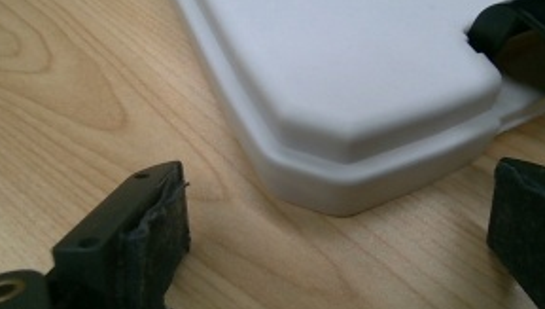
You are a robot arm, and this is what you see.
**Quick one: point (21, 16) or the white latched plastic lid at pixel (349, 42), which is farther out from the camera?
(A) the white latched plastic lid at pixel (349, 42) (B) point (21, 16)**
(B)

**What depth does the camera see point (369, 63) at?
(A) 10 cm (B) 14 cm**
(A)

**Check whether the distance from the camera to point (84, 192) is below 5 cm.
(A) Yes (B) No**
(B)

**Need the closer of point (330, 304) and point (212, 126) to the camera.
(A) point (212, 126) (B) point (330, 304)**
(B)

